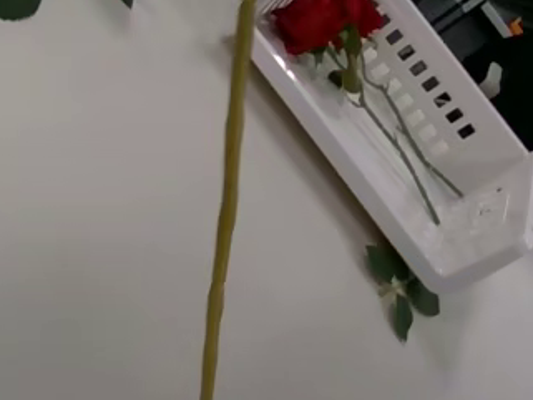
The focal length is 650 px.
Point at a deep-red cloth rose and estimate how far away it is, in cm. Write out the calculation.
Location: (312, 17)
Opposite edges: (279, 33), (340, 7)
Span in the image = sqrt((340 - 279)^2 + (33 - 7)^2) = 66 px
True span ≈ 7.3 cm
Depth = focal length * true span / span in the image = 650 * 7.3 / 66 = 71.9 cm
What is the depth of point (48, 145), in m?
0.432
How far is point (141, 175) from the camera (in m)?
0.477
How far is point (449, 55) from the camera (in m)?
0.812
